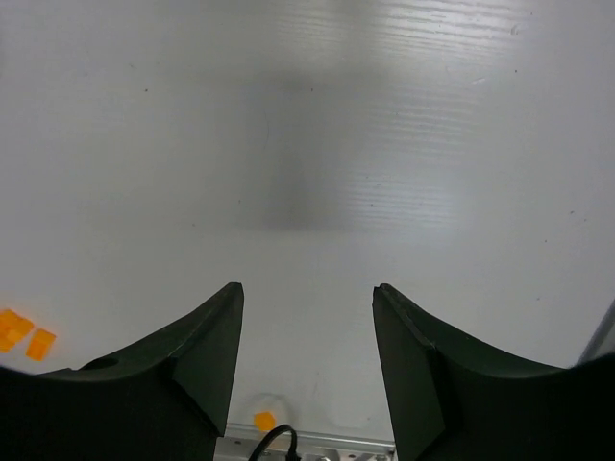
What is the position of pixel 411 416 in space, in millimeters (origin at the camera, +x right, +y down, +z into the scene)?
(24, 45, 93)

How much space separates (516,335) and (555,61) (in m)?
0.20

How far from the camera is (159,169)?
0.830 feet

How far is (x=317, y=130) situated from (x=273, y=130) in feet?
0.09

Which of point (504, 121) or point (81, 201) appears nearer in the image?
point (504, 121)

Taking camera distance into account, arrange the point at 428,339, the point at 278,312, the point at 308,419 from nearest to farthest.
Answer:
the point at 428,339
the point at 278,312
the point at 308,419

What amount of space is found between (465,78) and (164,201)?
0.680 feet

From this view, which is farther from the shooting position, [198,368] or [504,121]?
[504,121]

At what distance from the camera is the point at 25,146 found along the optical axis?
0.827ft

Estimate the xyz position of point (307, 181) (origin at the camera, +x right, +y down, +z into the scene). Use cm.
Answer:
(-0.5, -3.6, 24.8)

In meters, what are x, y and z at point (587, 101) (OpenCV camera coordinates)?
(0.153, -0.075, 0.210)

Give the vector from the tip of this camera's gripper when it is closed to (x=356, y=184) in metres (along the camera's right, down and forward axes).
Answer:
(0.030, -0.054, 0.098)

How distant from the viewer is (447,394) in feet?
0.23

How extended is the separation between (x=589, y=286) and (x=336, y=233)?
7.40 inches

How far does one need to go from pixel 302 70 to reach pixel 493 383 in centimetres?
20.1

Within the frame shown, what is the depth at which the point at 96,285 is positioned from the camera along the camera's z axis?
31.1cm

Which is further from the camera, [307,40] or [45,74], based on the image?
[45,74]

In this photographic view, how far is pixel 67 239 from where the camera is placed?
0.949ft

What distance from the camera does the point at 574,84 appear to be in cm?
20.6

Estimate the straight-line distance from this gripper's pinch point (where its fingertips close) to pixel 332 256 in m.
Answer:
0.13

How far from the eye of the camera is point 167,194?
0.26m

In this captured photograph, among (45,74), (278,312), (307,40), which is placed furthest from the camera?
(278,312)

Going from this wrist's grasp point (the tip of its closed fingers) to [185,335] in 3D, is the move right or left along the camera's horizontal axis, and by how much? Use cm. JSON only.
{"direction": "left", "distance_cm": 2.8}

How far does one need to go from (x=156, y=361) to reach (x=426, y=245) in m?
0.22

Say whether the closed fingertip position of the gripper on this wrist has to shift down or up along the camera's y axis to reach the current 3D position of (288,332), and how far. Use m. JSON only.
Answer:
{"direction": "down", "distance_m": 0.061}

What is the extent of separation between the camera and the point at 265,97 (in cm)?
22.4

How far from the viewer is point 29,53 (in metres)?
0.22
